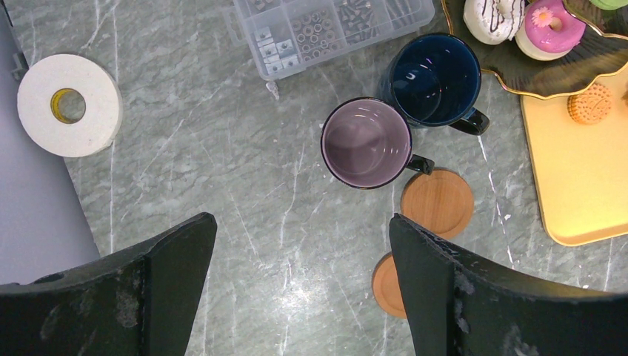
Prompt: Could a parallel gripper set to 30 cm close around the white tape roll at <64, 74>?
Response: Yes

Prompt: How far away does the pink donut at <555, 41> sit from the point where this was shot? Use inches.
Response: 13.7 in

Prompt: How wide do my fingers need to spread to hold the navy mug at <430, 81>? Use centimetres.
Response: 9.4 cm

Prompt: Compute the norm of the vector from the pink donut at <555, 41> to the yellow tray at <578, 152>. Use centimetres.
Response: 14.3 cm

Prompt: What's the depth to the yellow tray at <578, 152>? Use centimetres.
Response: 39.5 cm

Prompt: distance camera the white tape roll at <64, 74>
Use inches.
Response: 14.8 in

